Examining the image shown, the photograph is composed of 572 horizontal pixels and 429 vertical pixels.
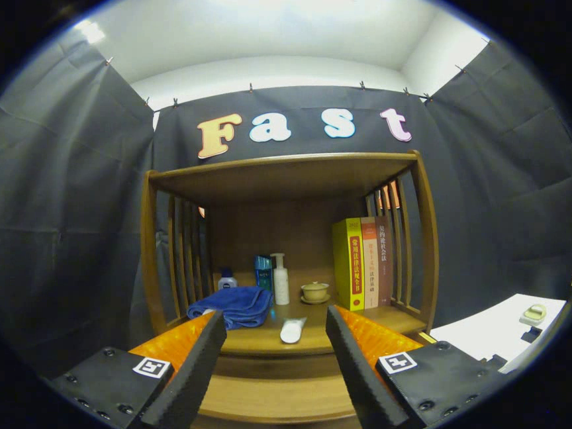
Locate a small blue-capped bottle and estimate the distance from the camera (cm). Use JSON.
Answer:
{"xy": [226, 281], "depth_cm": 65.6}

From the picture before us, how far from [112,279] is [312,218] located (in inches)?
34.40

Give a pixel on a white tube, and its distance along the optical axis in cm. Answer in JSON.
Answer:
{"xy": [292, 330], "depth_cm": 38.7}

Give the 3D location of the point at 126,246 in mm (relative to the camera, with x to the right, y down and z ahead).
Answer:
(-740, 160, 798)

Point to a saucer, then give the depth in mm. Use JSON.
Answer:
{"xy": [318, 302], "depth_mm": 597}

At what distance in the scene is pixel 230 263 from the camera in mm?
706

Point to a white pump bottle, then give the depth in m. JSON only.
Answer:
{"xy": [280, 281], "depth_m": 0.649}

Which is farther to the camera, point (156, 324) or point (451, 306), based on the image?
point (451, 306)

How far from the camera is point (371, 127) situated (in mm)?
1270

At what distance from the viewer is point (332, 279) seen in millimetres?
685

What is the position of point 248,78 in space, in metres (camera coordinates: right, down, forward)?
(-0.283, -1.283, 1.418)

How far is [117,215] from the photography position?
0.774 metres

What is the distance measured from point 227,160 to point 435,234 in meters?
1.167

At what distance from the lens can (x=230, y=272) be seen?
2.223ft

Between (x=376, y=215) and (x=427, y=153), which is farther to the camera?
(x=427, y=153)

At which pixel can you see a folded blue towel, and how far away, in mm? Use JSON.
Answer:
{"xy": [234, 306], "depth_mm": 455}

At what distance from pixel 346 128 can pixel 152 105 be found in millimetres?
1576

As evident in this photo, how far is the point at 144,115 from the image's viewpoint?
1.097 meters

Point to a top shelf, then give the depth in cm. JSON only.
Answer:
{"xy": [283, 167], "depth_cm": 42.2}

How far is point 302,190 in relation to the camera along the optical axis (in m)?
0.599

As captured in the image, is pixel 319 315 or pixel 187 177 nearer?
pixel 187 177

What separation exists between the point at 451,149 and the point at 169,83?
2427 mm

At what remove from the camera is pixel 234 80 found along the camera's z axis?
141.5 cm
